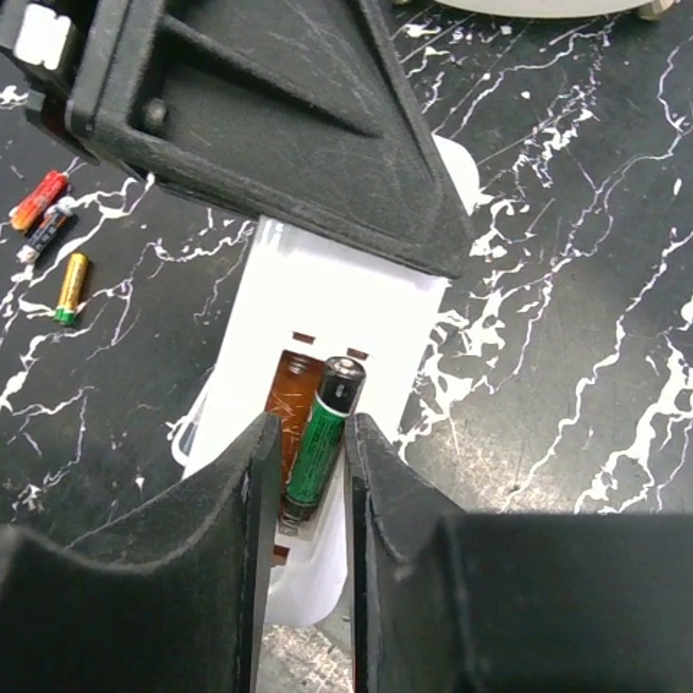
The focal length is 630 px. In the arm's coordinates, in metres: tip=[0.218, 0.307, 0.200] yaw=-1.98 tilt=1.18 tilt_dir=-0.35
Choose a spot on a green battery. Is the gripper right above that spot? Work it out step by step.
Green battery: pixel (342, 378)
Going straight down, the gripper lands at: (310, 428)
Gap right in the picture ≈ 0.009 m
Gap up in the picture ≈ 0.010 m
Picture right, in the arm's axes = (cos(yaw), sin(yaw)) = (cos(-1.98), sin(-1.98)) = (-0.398, -0.917)
Picture up, in the arm's axes = (-sin(yaw), cos(yaw)) = (0.917, -0.398)
Move = gap right × picture right + gap up × picture up = 0.009 × (-0.398, -0.917) + 0.010 × (0.917, -0.398) = (0.006, -0.012) m
Target = tip + move = (0.218, 0.307) + (0.006, -0.012) = (0.224, 0.295) m
Length of the move = √(0.006² + (-0.012)²) = 0.013 m
Lined up (within 0.02 m)? 0.013 < 0.02, so yes
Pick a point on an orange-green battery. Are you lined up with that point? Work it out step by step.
Orange-green battery: pixel (78, 263)
Going straight down, the gripper lands at: (310, 428)
Gap right in the picture ≈ -0.167 m
Gap up in the picture ≈ 0.133 m
Picture right, in the arm's axes = (cos(yaw), sin(yaw)) = (cos(-1.98), sin(-1.98)) = (-0.398, -0.917)
Picture up, in the arm's axes = (-sin(yaw), cos(yaw)) = (0.917, -0.398)
Move = gap right × picture right + gap up × picture up = -0.167 × (-0.398, -0.917) + 0.133 × (0.917, -0.398) = (0.188, 0.100) m
Target = tip + move = (0.218, 0.307) + (0.188, 0.100) = (0.406, 0.407) m
Length of the move = √(0.188² + 0.100²) = 0.213 m
Lined up (within 0.02 m)? 0.213 ≥ 0.02, so no
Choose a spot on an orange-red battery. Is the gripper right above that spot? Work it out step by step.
Orange-red battery: pixel (23, 217)
Going straight down, the gripper lands at: (310, 428)
Gap right in the picture ≈ -0.204 m
Gap up in the picture ≈ 0.164 m
Picture right, in the arm's axes = (cos(yaw), sin(yaw)) = (cos(-1.98), sin(-1.98)) = (-0.398, -0.917)
Picture up, in the arm's axes = (-sin(yaw), cos(yaw)) = (0.917, -0.398)
Move = gap right × picture right + gap up × picture up = -0.204 × (-0.398, -0.917) + 0.164 × (0.917, -0.398) = (0.232, 0.122) m
Target = tip + move = (0.218, 0.307) + (0.232, 0.122) = (0.450, 0.429) m
Length of the move = √(0.232² + 0.122²) = 0.262 m
Lined up (within 0.02 m)? 0.262 ≥ 0.02, so no
